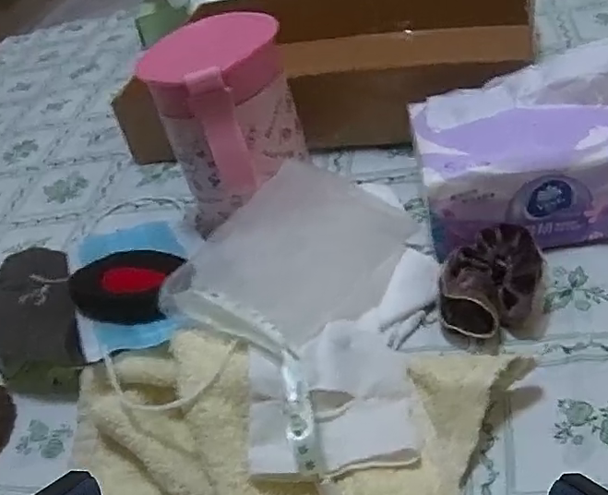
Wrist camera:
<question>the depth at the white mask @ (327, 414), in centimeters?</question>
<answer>About 30.1 cm.</answer>
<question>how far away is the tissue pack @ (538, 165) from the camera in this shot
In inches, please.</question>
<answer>About 13.9 in.</answer>
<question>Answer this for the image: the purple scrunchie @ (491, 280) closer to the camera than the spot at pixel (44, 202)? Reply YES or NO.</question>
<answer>YES.</answer>
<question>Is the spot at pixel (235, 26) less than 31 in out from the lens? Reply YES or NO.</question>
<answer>YES.</answer>
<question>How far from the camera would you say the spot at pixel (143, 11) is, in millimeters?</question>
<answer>About 812 mm.</answer>
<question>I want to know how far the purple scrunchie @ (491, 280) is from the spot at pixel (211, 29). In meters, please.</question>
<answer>About 0.241 m.</answer>
